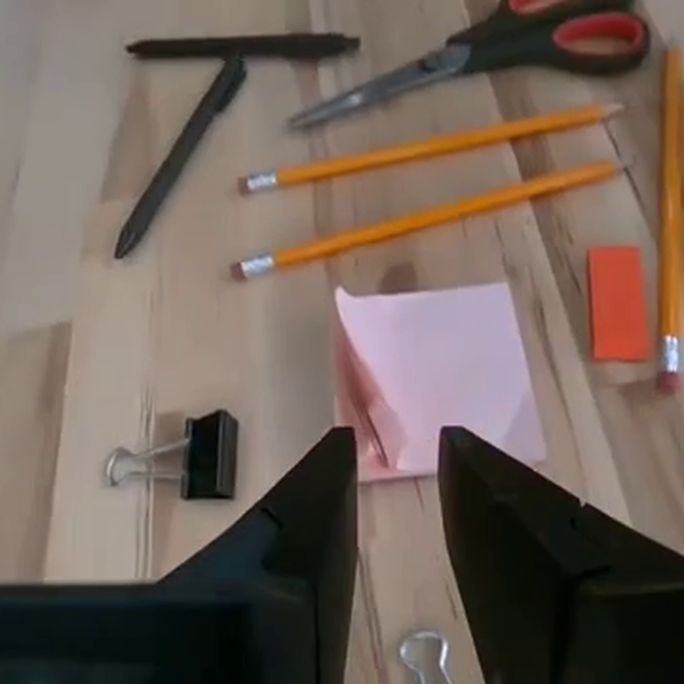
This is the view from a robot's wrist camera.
(1) What's the actual width across the orange eraser at (x=616, y=301)? Answer in m. Number only.
Solution: 0.021
(2) Judging from the image, how far is the orange eraser at (x=616, y=301) from the black binder clip at (x=204, y=456)? Answer in m. Number only.
Solution: 0.174
(3) How far from the camera would you say the orange eraser at (x=616, y=301) is? Answer in m. Number only.
Solution: 0.245
